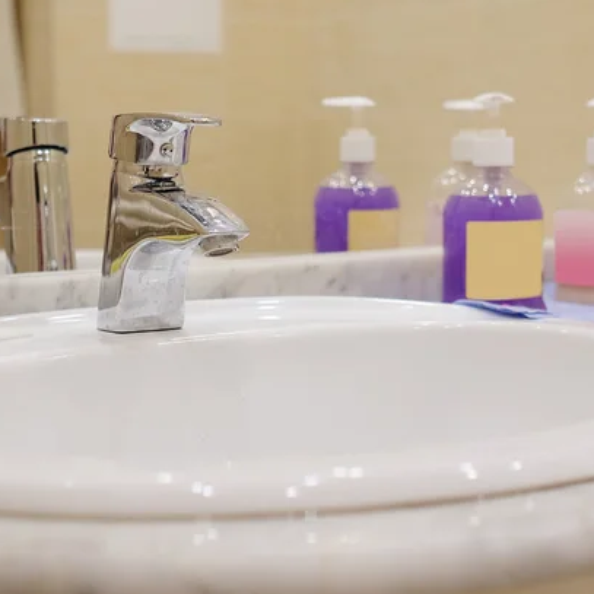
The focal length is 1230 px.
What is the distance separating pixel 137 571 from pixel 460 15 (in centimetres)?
95

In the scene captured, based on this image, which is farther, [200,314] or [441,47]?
[441,47]

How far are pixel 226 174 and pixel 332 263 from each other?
0.38 ft

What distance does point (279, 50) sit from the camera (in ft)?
3.40

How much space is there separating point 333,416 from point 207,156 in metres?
0.33

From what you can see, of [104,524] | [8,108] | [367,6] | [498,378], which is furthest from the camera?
[367,6]

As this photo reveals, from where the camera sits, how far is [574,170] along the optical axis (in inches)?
48.7

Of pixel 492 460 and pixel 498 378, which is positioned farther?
pixel 498 378

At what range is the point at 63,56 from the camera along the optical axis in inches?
37.5

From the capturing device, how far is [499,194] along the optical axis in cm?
98

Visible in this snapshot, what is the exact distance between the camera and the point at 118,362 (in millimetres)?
735

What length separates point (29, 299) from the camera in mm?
893

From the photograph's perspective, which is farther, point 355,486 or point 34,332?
point 34,332

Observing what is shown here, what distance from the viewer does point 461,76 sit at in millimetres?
1224

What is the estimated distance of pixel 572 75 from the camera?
134 centimetres

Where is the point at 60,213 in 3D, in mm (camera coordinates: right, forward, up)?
(-179, 935, 63)

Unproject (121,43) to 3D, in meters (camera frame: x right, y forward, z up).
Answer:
(-0.14, 0.97, 0.20)

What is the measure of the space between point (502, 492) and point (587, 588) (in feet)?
0.14

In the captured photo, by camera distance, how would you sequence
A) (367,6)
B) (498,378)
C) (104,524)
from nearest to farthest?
(104,524), (498,378), (367,6)

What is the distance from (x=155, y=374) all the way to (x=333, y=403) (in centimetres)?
11

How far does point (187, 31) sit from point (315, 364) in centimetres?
35

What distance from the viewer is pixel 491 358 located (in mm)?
784

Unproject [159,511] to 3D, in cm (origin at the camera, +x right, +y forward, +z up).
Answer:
(-4, 40, -7)
